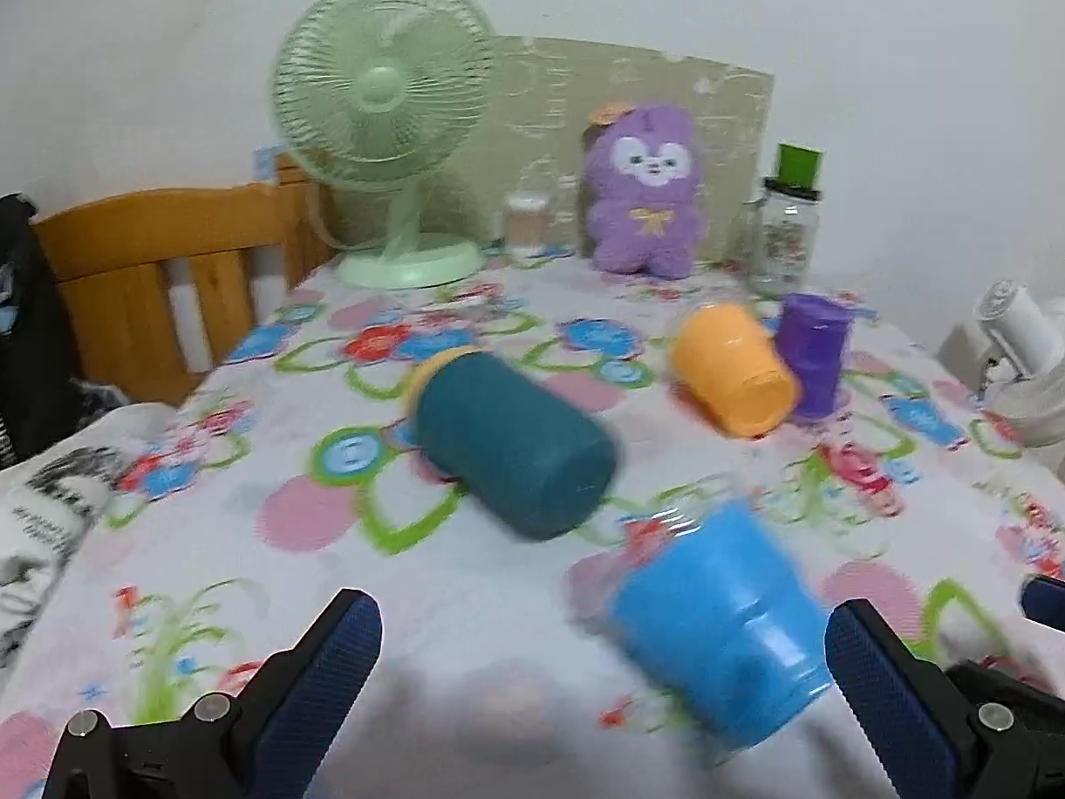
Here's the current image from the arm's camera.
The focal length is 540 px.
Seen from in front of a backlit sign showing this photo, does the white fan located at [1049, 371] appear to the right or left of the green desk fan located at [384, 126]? right
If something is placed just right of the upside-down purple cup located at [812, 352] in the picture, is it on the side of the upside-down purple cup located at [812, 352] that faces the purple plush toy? no
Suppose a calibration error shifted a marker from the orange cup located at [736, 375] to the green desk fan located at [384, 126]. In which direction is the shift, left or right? left
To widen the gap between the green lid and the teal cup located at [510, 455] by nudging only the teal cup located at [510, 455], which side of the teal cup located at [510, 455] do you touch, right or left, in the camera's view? right
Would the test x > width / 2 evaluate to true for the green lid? yes
